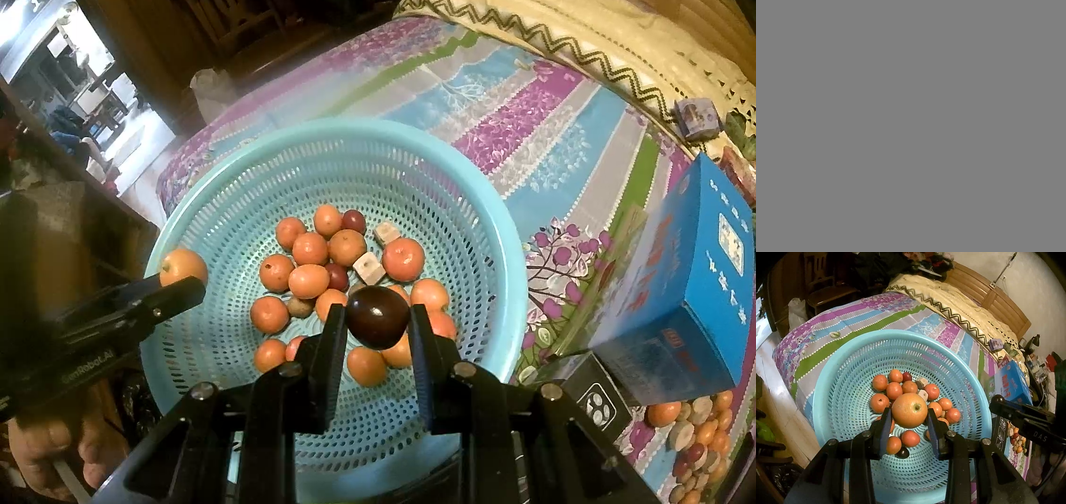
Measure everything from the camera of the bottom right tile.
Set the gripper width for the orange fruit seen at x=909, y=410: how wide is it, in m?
I'd estimate 0.036 metres.
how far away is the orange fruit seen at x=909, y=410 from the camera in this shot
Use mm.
About 103 millimetres.
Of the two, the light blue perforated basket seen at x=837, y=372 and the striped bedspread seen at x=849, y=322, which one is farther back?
the striped bedspread
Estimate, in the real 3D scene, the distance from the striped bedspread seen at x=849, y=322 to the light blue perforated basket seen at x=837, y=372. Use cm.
Looks like 30.7 centimetres.
